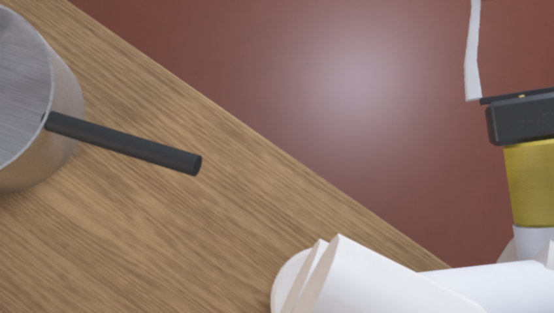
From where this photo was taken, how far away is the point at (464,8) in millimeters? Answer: 1408
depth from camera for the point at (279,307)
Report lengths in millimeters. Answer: 619
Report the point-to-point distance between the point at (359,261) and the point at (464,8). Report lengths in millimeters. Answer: 1227
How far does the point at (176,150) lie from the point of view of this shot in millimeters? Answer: 543
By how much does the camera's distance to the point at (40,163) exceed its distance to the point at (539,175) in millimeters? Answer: 147
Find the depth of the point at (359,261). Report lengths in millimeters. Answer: 347
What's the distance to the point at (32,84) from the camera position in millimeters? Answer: 686
